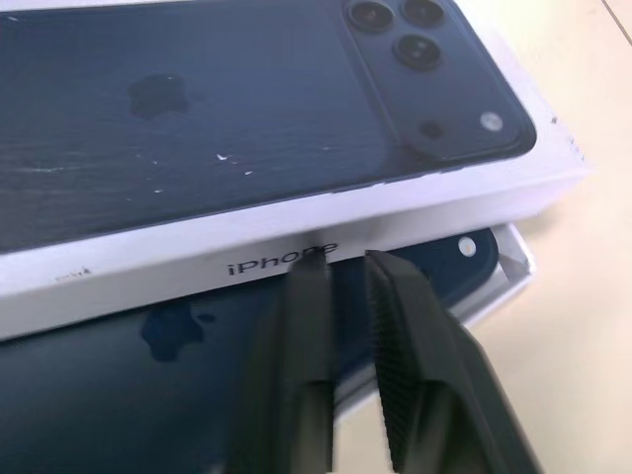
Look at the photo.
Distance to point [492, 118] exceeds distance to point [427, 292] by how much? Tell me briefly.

Around 3.7 cm, I think.

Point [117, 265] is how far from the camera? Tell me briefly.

Maybe 7.8 cm.

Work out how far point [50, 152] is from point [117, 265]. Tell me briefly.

approx 3.2 cm

